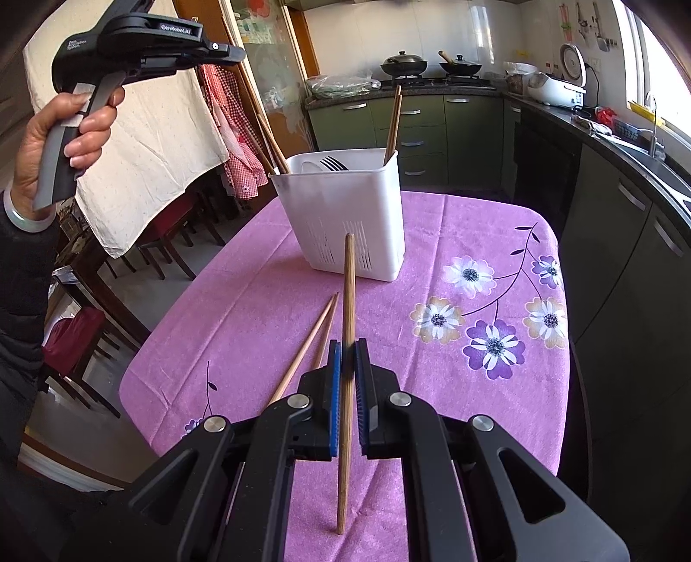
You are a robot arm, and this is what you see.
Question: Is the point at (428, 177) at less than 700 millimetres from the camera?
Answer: no

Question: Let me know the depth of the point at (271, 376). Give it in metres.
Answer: 0.287 metres

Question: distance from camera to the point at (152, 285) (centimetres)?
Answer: 186.3 centimetres

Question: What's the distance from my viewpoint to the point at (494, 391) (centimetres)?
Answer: 21.6 centimetres

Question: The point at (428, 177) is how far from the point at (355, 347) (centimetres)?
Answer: 187.5 centimetres

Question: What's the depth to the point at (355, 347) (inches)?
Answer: 4.6 inches

